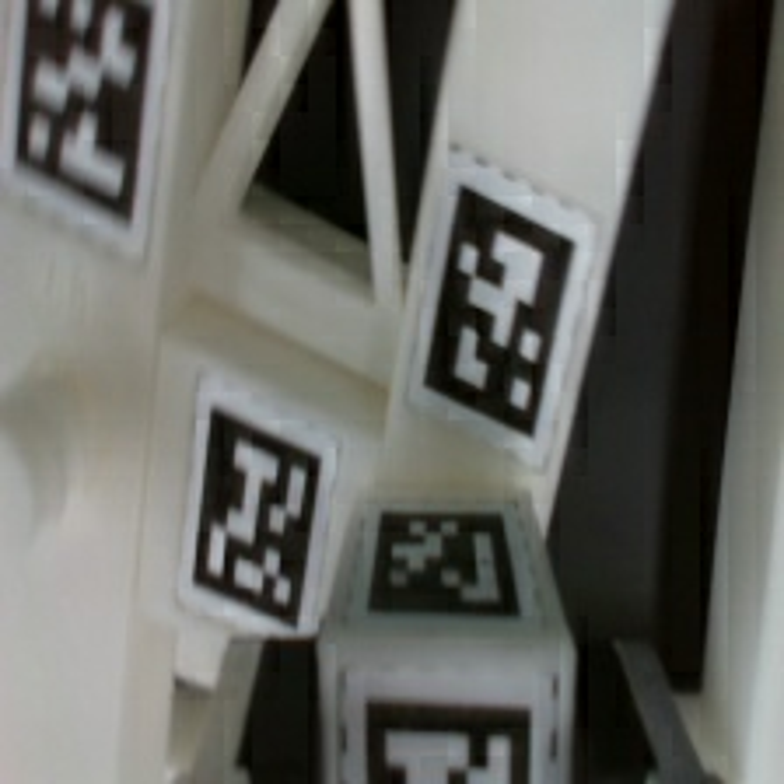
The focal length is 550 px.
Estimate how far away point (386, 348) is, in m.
0.10
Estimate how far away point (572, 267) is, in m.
0.09
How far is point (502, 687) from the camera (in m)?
0.06
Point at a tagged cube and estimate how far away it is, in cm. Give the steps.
Pixel: (446, 656)
Edges: (320, 644), (572, 644)
Size in pixels = 572 - 320 = 252 px
True size ≈ 2.8 cm
Depth = focal length * true size / size in pixels = 550 * 2.8 / 252 = 6.1 cm
